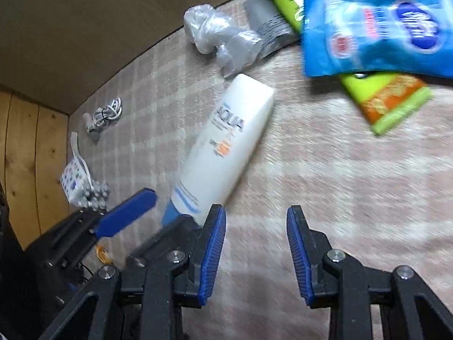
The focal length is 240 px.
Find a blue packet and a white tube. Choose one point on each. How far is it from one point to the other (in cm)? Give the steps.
Blue packet: pixel (354, 31), depth ≈ 11.6 cm
White tube: pixel (223, 147), depth ≈ 15.7 cm
Gap in the image plane ≈ 10.3 cm
Depth gap = 15.7 − 11.6 = 4.1 cm
Total distance = √(gap in the image plane² + depth gap²) = √(10.3² + 4.1²) = 11.1 cm
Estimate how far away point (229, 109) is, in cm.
15.9
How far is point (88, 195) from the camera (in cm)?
27.7
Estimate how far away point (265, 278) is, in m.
0.161
